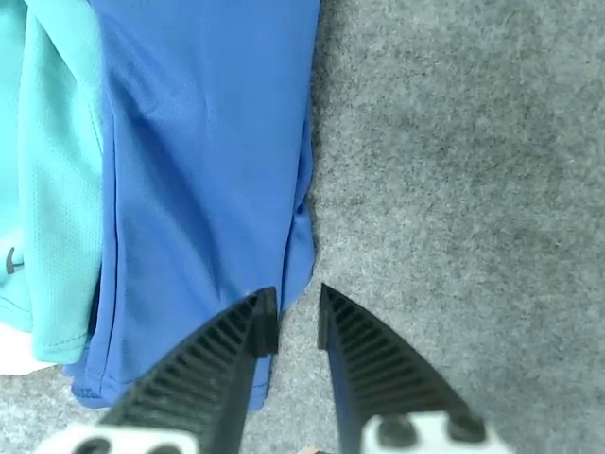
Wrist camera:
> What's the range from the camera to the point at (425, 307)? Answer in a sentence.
That's 24.1cm.
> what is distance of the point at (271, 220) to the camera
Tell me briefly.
About 19.8cm.
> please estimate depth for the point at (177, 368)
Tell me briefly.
Somewhere near 9.2cm.
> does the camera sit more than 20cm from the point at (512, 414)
Yes
